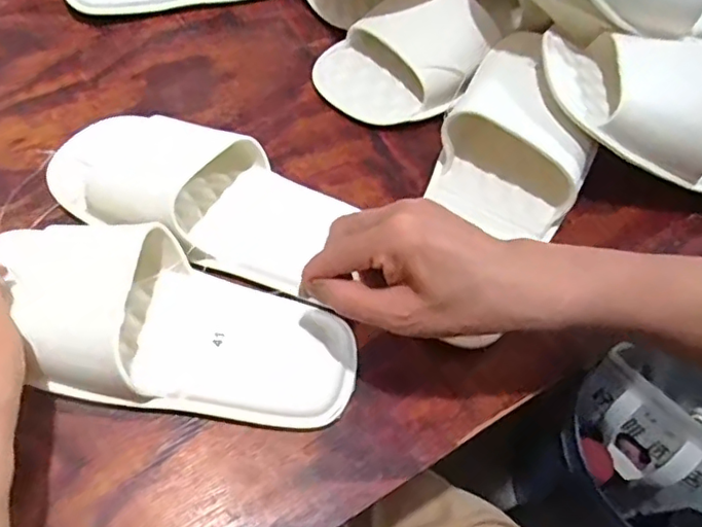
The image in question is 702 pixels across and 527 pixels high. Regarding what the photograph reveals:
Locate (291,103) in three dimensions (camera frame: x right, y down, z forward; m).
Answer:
(-0.050, -0.134, 0.509)

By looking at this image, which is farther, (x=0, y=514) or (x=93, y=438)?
(x=93, y=438)

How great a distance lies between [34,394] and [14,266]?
0.085 metres

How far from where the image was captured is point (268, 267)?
1.344 ft

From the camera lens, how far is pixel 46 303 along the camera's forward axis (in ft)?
1.166

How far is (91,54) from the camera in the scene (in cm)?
51.2

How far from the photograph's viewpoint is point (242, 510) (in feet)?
1.126

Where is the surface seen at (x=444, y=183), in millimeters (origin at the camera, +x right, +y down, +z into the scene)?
(71, -60, 465)

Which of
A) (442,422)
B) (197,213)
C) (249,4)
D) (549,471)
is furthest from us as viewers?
(549,471)

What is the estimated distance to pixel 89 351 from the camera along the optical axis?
330mm

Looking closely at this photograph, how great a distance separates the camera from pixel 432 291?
0.306 metres

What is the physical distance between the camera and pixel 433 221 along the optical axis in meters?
0.316

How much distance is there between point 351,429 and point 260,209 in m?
0.167

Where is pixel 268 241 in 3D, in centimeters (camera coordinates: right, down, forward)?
(-5.7, -1.5, 42.1)

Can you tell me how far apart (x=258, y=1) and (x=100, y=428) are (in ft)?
1.334

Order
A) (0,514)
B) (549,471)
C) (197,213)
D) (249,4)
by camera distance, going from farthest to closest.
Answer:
(549,471), (249,4), (197,213), (0,514)

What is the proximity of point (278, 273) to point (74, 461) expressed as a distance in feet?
0.541

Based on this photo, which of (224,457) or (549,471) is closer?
(224,457)

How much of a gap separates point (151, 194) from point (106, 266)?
5.5 cm

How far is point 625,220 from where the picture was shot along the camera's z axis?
19.15 inches

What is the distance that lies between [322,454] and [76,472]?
0.140 m

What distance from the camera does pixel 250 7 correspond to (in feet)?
1.850

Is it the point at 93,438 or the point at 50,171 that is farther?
the point at 50,171
